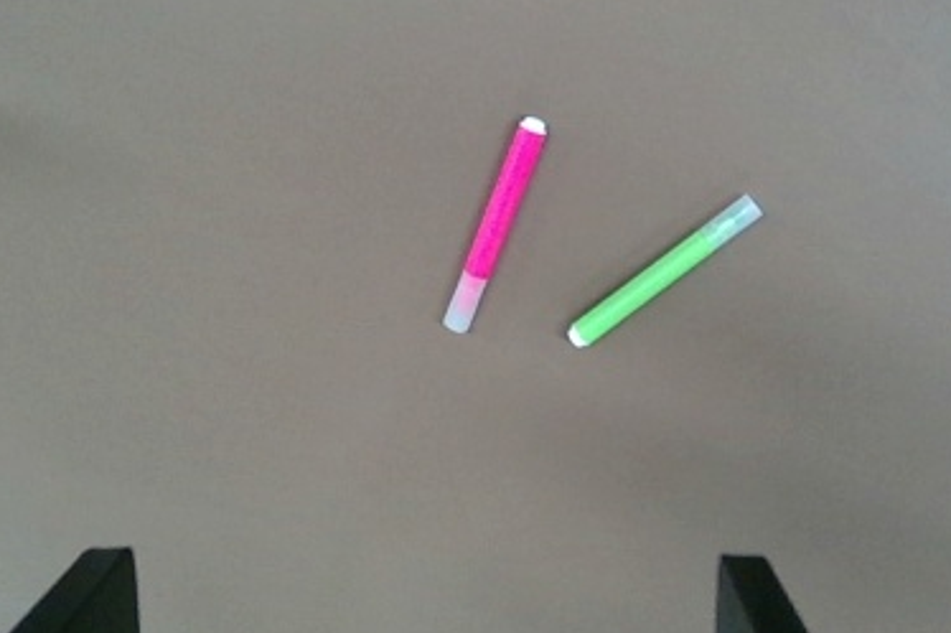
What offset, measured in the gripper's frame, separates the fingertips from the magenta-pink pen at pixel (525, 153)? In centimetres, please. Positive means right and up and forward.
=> +2.6, +5.1, +39.6
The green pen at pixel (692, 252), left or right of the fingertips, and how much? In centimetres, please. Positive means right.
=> +12.2
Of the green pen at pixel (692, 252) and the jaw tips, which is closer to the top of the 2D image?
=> the green pen at pixel (692, 252)
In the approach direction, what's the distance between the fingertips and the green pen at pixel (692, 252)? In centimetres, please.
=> 40.2
